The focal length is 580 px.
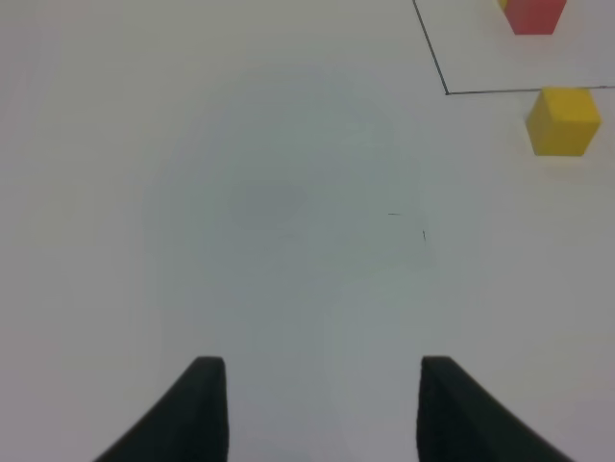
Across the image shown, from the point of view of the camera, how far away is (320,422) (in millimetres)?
279

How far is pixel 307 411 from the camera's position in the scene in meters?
0.283

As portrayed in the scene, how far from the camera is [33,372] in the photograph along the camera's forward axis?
0.963 feet

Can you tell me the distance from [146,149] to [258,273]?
133 mm

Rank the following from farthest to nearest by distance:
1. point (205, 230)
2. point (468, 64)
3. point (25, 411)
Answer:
point (468, 64), point (205, 230), point (25, 411)

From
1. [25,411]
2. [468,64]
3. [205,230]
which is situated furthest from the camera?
[468,64]

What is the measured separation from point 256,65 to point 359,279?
0.721 feet

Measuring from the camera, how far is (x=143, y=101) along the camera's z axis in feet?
1.432

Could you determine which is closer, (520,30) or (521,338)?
(521,338)

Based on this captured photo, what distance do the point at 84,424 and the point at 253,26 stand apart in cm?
35.7

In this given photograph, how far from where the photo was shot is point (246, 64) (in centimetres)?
47.0

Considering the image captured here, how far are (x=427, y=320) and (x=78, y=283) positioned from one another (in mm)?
194

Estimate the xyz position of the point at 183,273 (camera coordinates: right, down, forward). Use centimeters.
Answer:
(-7.0, 2.6, 33.4)

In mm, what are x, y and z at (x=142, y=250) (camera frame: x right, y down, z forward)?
(-96, 14, 344)

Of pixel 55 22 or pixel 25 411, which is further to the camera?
pixel 55 22

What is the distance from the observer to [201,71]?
1.517 feet

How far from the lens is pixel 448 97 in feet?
1.464

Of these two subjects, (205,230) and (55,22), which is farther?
(55,22)

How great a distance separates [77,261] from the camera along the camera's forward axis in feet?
1.112

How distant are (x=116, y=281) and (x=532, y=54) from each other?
14.74 inches

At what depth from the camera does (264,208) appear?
0.368 m

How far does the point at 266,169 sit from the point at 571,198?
0.651ft

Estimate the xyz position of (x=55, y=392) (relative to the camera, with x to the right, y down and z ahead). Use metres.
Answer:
(-0.122, 0.080, 0.287)
